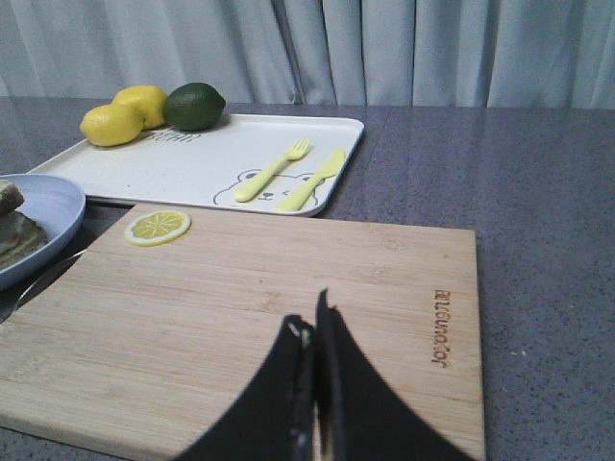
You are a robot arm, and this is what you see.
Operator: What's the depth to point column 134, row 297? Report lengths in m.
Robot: 0.360 m
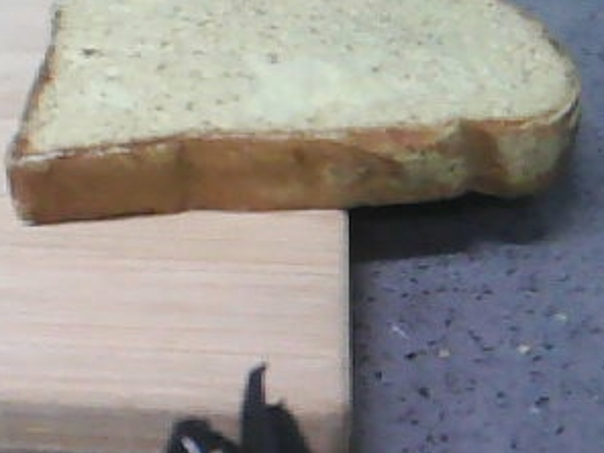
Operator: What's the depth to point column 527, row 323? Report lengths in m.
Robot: 0.232 m
